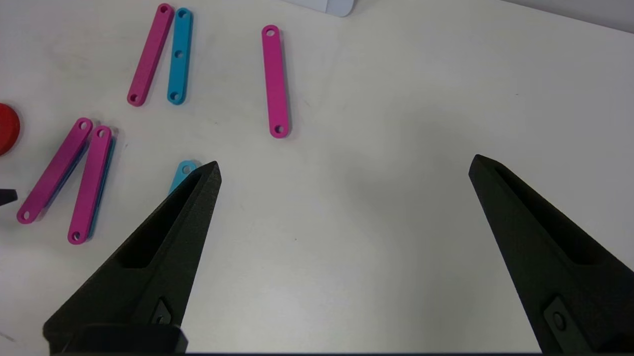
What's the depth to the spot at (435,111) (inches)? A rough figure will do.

Looks like 14 inches.

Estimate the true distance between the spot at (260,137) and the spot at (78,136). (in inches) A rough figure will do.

Looks like 8 inches.

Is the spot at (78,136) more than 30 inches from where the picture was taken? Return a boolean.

false

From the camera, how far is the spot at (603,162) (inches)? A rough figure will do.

Roughly 13 inches from the viewpoint.

